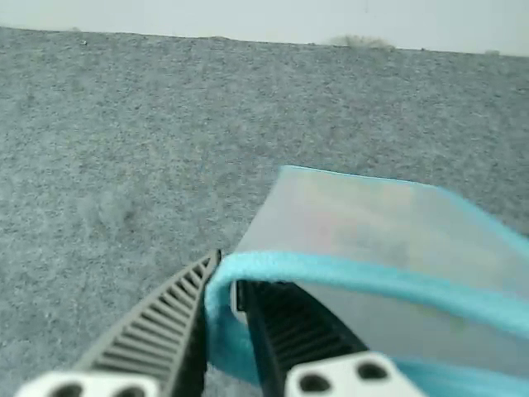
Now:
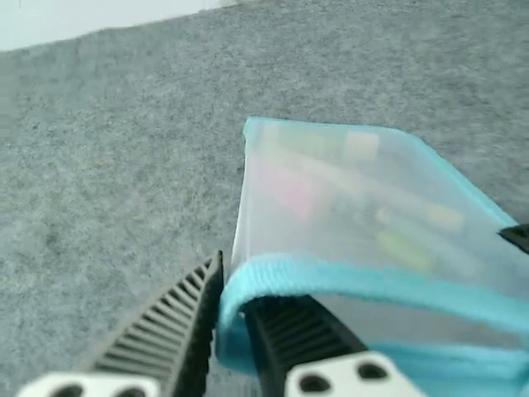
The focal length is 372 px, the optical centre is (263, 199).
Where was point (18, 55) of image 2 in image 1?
[136, 39]
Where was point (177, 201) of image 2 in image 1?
[251, 214]
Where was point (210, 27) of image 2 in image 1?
[316, 61]
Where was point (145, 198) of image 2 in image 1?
[223, 203]
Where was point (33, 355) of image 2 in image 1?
[88, 319]
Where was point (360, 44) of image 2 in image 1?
[458, 115]
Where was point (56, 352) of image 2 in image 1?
[110, 323]
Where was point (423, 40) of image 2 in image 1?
[522, 128]
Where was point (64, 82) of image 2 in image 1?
[173, 75]
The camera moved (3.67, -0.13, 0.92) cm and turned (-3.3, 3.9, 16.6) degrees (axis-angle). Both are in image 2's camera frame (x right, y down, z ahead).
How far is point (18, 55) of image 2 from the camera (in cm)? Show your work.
Same point in image 1: (136, 39)
Lens distortion: small
With the camera's turn undone = (136, 39) rotated by (3.3, -3.9, -16.6) degrees = (57, 58)
Parallax in x = 57 - 18 = 39 px
Pixels from centre = 57 - 263 = -206 px
Depth = (focal length * move right - pixels from centre * move ahead) / parallax = (372 * 3.67 - (-206) * 0.92) / 39 = (1365.24 - (-189.52)) / 39 = 1554.76 / 39 = 39.9 cm
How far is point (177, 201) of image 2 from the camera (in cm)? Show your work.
Same point in image 1: (251, 214)
Lens distortion: small
With the camera's turn undone = (251, 214) rotated by (3.3, -3.9, -16.6) degrees = (228, 199)
Parallax in x = 228 - 177 = 51 px
Pixels from centre = 228 - 263 = -35 px
Depth = (focal length * move right - pixels from centre * move ahead) / parallax = (372 * 3.67 - (-35) * 0.92) / 51 = (1365.24 - (-32.2)) / 51 = 1397.44 / 51 = 27.4 cm
